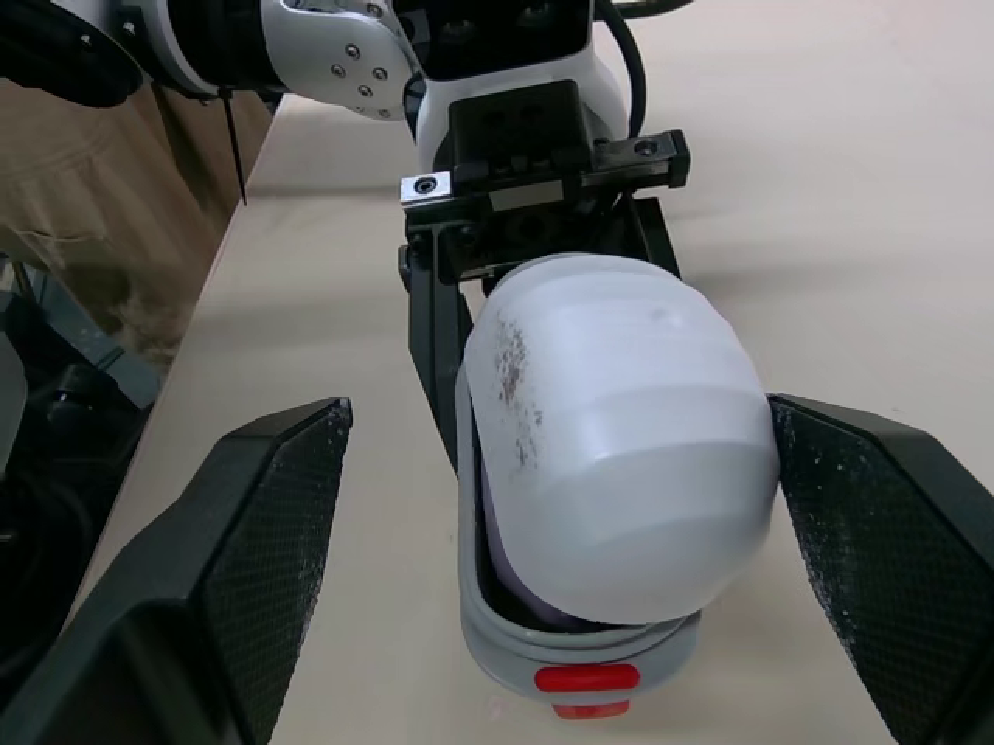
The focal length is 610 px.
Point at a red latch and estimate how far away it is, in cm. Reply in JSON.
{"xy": [586, 679], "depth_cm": 10.1}
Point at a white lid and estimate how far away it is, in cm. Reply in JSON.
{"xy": [622, 450], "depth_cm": 8.5}
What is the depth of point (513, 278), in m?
0.115
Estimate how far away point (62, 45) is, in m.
0.244
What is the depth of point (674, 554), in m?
0.085
